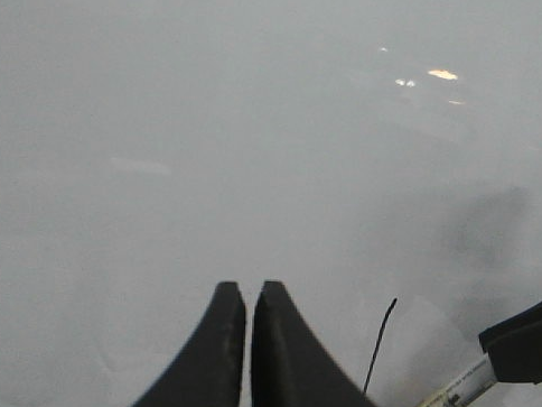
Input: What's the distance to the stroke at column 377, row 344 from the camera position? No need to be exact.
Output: Depth: 33 cm.
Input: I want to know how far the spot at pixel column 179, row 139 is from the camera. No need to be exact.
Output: That's 21 cm.
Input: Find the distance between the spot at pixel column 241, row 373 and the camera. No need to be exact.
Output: Its depth is about 8 cm.
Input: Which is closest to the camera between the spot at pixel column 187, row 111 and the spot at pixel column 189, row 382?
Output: The spot at pixel column 189, row 382 sits closer.
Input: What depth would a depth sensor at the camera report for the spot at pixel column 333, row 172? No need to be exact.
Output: 27 cm or so.
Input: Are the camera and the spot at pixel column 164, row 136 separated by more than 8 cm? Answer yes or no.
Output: Yes
